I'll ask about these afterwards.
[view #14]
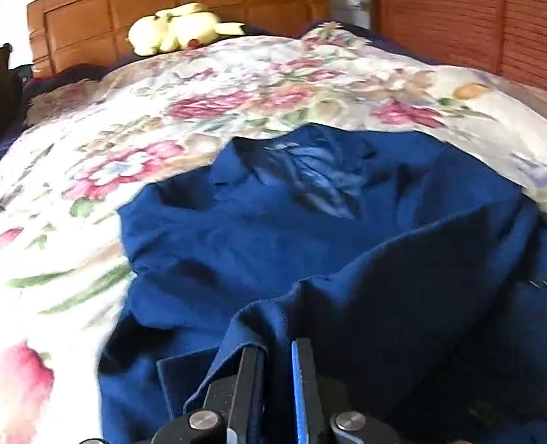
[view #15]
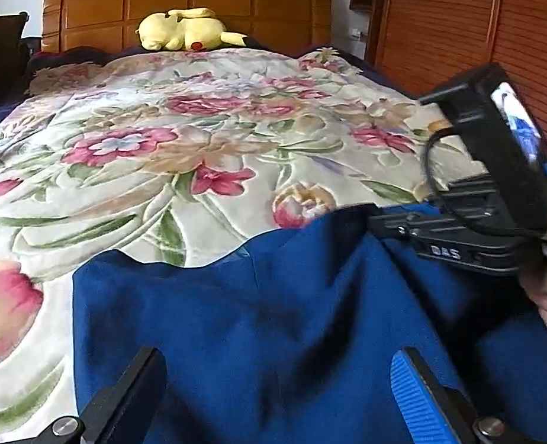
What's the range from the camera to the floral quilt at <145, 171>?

Close to 19.2 inches.

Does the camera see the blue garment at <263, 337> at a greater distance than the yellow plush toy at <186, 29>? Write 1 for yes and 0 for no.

0

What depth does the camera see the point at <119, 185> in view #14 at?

Depth: 19.3 inches.

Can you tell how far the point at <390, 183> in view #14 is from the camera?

Approximately 15.1 inches.

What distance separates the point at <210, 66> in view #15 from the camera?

It's about 48.3 inches away.

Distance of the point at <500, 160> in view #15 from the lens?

Close to 5.9 inches.

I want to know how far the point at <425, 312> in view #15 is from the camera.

Roughly 8.4 inches from the viewpoint.

